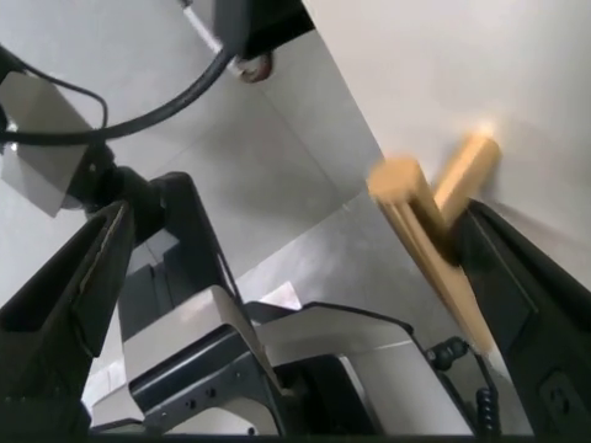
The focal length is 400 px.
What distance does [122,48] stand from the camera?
547 millimetres

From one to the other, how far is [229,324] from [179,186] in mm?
233

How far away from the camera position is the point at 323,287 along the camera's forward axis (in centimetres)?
93.4

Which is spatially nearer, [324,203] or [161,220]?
[161,220]

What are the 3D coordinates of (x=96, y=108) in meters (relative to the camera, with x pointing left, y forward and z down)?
(0.319, 0.621, -0.181)

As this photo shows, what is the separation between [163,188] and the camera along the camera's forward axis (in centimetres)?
55.5

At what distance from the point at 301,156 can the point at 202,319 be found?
1.542ft

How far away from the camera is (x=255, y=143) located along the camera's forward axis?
0.753 m

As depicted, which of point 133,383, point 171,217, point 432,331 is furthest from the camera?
point 432,331

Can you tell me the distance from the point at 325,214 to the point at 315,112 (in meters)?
0.311

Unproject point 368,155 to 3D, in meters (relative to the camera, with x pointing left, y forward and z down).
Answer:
(-0.152, 0.866, -0.139)

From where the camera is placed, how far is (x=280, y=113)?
2.329ft

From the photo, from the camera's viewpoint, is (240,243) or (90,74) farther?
(240,243)

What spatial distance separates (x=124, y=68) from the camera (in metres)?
0.570

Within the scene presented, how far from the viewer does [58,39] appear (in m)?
0.518

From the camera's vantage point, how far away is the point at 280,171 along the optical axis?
0.831 meters

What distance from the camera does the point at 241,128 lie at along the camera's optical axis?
0.717m

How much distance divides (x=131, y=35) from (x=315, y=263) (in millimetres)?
625

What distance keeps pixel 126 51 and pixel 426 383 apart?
607mm

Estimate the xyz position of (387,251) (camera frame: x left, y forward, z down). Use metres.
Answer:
(-0.192, 0.876, 0.064)

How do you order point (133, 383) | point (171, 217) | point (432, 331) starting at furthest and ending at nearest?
point (432, 331)
point (171, 217)
point (133, 383)

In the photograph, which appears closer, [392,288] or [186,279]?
[186,279]

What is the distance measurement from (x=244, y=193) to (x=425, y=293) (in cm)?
41.3
